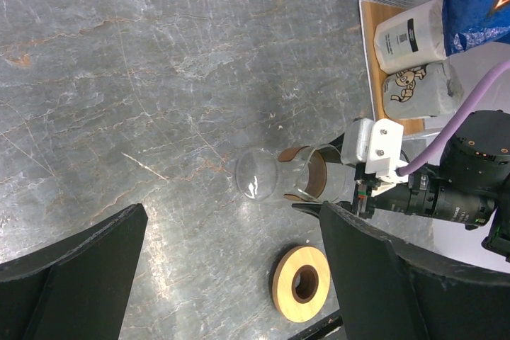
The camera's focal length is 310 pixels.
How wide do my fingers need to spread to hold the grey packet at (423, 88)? About 10cm
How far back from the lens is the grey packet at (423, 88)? About 58cm
